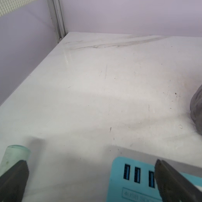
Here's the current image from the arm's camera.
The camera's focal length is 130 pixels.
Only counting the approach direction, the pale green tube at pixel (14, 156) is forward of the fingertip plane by 0.032 m.
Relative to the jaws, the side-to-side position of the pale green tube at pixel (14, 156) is 0.083 m left.
